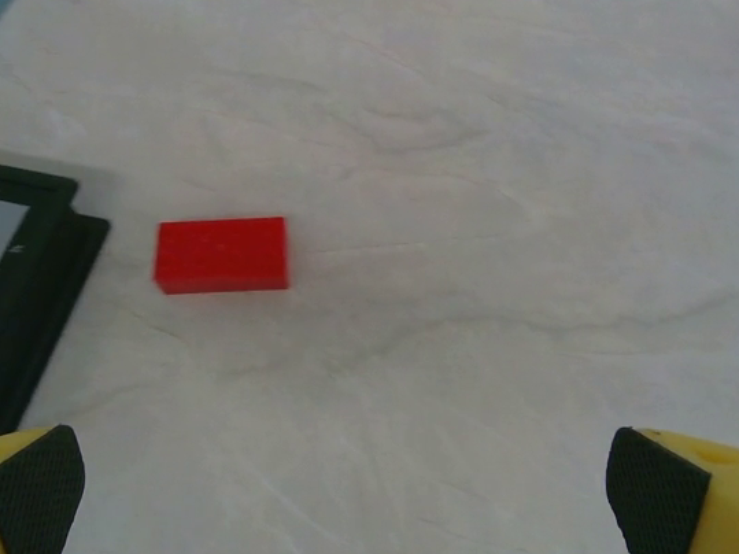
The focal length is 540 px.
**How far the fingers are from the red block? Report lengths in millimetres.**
approx. 180 millimeters

